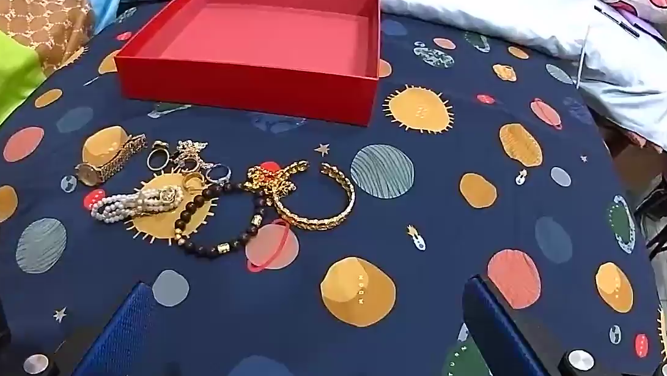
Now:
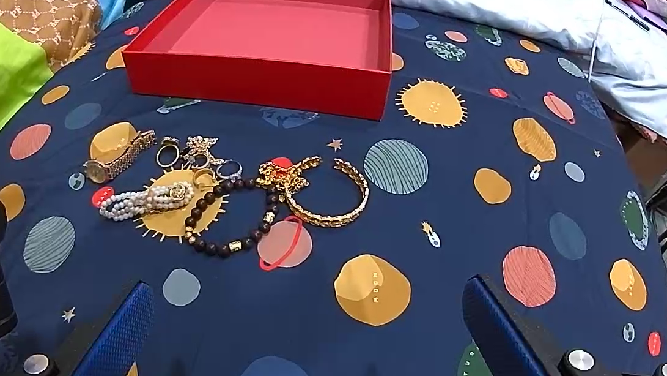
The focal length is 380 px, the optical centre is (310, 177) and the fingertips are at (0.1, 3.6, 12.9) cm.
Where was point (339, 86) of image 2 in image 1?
[326, 92]
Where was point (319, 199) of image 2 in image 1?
[306, 202]
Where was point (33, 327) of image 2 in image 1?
[26, 326]
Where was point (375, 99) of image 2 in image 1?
[362, 105]
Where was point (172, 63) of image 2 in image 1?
[163, 69]
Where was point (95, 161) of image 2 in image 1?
[87, 165]
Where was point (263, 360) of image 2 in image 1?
[249, 360]
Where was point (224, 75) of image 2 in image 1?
[214, 80]
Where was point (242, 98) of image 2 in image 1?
[231, 103]
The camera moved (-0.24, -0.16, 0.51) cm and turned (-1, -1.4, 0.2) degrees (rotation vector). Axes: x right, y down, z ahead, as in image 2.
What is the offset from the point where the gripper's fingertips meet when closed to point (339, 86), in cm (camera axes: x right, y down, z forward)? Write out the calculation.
Match in image 1: (326, 92)
Lens distortion: small
Without the rotation = (326, 92) rotated by (1, 1.4, -0.2) degrees = (335, 85)
Disparity in x = 335 - 339 = -4 px, too small to triangulate
Depth by eye ≈ 29.9 cm
Right of the camera = (x - centre x) * depth / focal length = (339 - 310) * 29.9 / 380 = 2.3 cm
Down from the camera = (y - centre y) * depth / focal length = (86 - 177) * 29.9 / 380 = -7.2 cm
Offset = (right, down, depth) - fingertips = (2.3, -7.2, 29.9) - (0.1, 3.6, 12.9) = (2.2, -10.8, 17.0) cm
If I closed now, would that point be between the fingertips? no
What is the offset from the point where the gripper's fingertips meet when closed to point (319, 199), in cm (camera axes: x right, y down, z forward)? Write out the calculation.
Match in image 1: (306, 202)
Lens distortion: small
Without the rotation = (306, 202) rotated by (1, 1.4, -0.2) degrees = (315, 195)
Disparity in x = 315 - 319 = -4 px, too small to triangulate
Depth by eye ≈ 26.8 cm
Right of the camera = (x - centre x) * depth / focal length = (319 - 310) * 26.8 / 380 = 0.6 cm
Down from the camera = (y - centre y) * depth / focal length = (199 - 177) * 26.8 / 380 = 1.6 cm
Offset = (right, down, depth) - fingertips = (0.6, 1.6, 26.8) - (0.1, 3.6, 12.9) = (0.5, -2.0, 13.9) cm
If I closed now, would that point be between the fingertips? no
